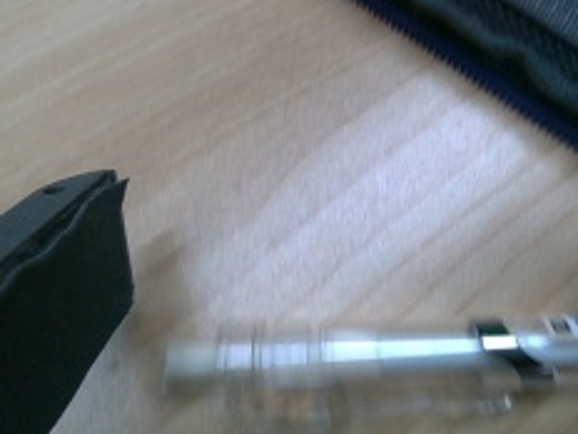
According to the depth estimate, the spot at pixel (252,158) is 0.11m from the camera.
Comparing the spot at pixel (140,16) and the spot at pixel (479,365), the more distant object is the spot at pixel (140,16).
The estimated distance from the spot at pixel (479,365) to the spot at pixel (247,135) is 0.07m.
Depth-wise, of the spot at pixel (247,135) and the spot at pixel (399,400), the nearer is the spot at pixel (399,400).
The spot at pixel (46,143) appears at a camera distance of 0.12m.
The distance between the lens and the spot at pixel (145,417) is 0.10m.
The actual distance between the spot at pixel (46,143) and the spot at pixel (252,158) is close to 0.04m.
